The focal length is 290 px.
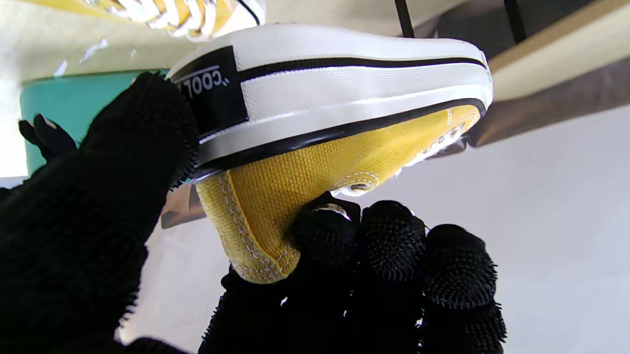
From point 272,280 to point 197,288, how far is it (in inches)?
31.54

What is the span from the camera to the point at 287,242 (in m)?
0.096

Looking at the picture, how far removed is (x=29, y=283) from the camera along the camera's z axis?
0.044 metres

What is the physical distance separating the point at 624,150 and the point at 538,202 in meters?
0.104

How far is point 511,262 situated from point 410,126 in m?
0.422

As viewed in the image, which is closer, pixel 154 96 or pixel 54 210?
pixel 54 210

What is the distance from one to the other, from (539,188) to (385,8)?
33.2 centimetres

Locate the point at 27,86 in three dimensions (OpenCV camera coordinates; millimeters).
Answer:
(-383, -121, 374)

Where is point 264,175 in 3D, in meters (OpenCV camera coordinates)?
(-0.016, 0.000, 0.090)

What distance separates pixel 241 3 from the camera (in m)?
0.271

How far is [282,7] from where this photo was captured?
38.2 cm

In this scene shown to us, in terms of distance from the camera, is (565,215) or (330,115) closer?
(330,115)

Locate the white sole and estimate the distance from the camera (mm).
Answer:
(341, 78), 95 mm

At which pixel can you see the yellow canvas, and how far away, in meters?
(298, 185), 0.094 meters

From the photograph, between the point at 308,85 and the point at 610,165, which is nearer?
the point at 308,85

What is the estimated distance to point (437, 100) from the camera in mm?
116

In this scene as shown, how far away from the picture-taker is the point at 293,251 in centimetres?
9.7

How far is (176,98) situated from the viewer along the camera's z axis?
7.4cm

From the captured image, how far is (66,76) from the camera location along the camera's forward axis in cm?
38.4
